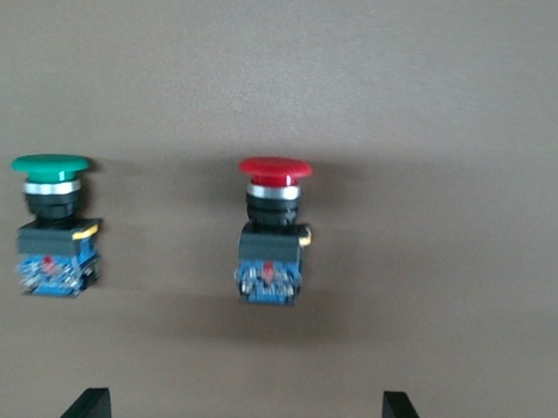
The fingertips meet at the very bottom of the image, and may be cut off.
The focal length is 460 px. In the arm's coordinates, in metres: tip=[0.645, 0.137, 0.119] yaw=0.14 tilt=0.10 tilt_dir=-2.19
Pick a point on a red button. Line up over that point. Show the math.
Red button: at (274, 234)
Going straight down, the gripper lands at: (271, 309)
Error right in the picture ≈ 0.002 m
Error up in the picture ≈ 0.043 m
Picture right, in the arm's axes = (cos(yaw), sin(yaw)) = (cos(0.14), sin(0.14)) = (0.990, 0.140)
Picture up, in the arm's axes = (-sin(yaw), cos(yaw)) = (-0.140, 0.990)
Move = error right × picture right + error up × picture up = 0.002 × (0.990, 0.140) + 0.043 × (-0.140, 0.990) = (-0.004, 0.043) m
New position = tip + move = (0.645, 0.137) + (-0.004, 0.043) = (0.641, 0.180) m
Length of the move = √((-0.004)² + 0.043²) = 0.043 m
Already lined up (within 0.02 m)? 0.043 ≥ 0.02, so no
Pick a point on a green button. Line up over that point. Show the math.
Green button: at (51, 226)
Going straight down, the gripper lands at: (271, 309)
Error right in the picture ≈ -0.125 m
Error up in the picture ≈ 0.047 m
Picture right, in the arm's axes = (cos(yaw), sin(yaw)) = (cos(0.14), sin(0.14)) = (0.990, 0.140)
Picture up, in the arm's axes = (-sin(yaw), cos(yaw)) = (-0.140, 0.990)
Move = error right × picture right + error up × picture up = -0.125 × (0.990, 0.140) + 0.047 × (-0.140, 0.990) = (-0.130, 0.029) m
New position = tip + move = (0.645, 0.137) + (-0.130, 0.029) = (0.515, 0.166) m
Length of the move = √((-0.130)² + 0.029²) = 0.133 m
Already lined up (within 0.02 m)? 0.133 ≥ 0.02, so no
